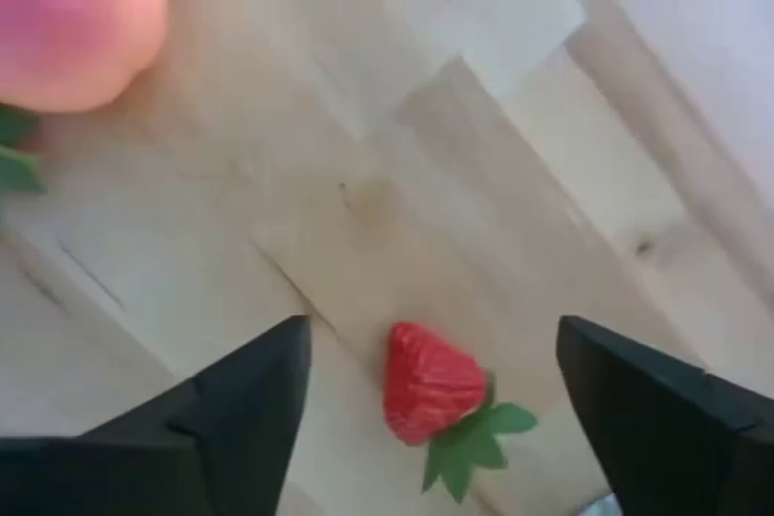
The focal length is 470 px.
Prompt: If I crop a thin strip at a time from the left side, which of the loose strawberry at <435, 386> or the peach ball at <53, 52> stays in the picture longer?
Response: the loose strawberry

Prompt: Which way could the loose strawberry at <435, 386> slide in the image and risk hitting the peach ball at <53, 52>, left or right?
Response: left

